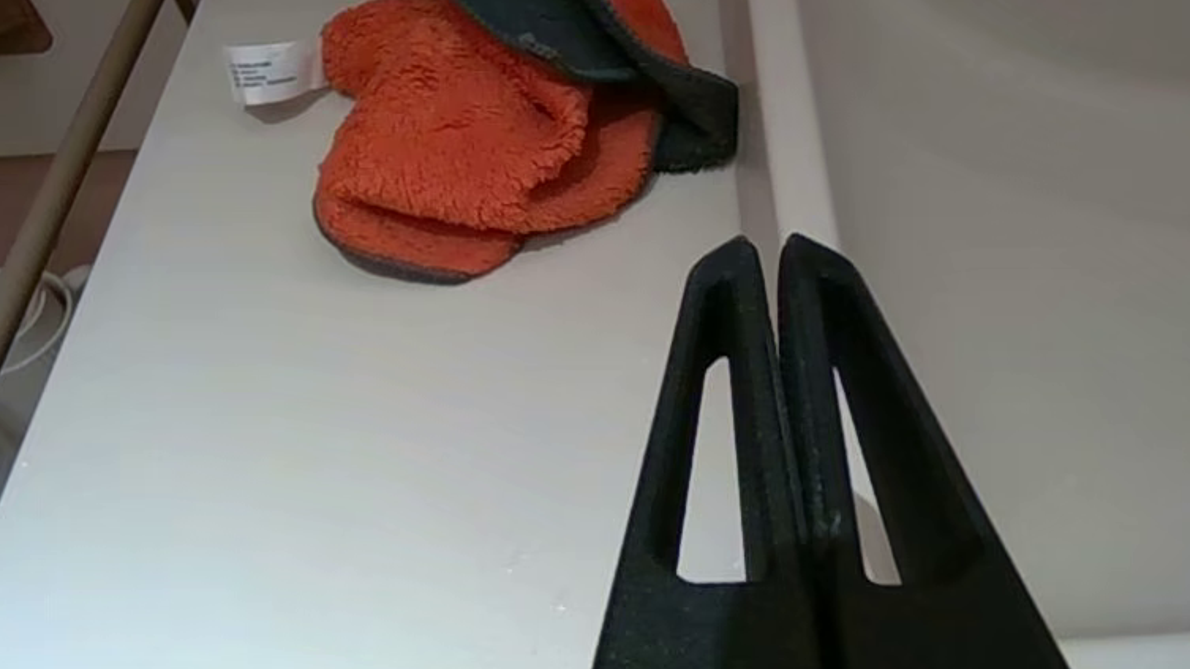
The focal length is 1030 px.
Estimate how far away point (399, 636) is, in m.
0.264
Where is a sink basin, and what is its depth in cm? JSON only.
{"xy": [1143, 24], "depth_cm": 44.7}
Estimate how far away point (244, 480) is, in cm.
29.5
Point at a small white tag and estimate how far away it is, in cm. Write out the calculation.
Location: (272, 68)
Endpoints: (230, 77), (321, 64)
Size in the image = √((321 − 230)² + (77 − 64)²) = 92 px
Real size ≈ 3.2 cm
Distance = focal length × real size ÷ size in the image = 1030 × 3.2 ÷ 92 = 35.8 cm
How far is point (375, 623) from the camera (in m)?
0.266
